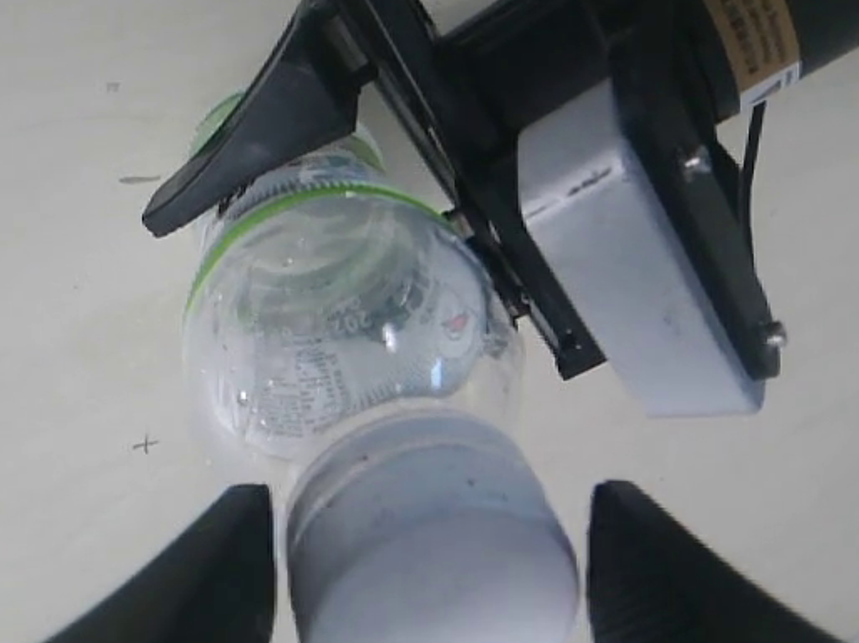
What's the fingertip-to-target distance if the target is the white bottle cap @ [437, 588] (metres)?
0.009 metres

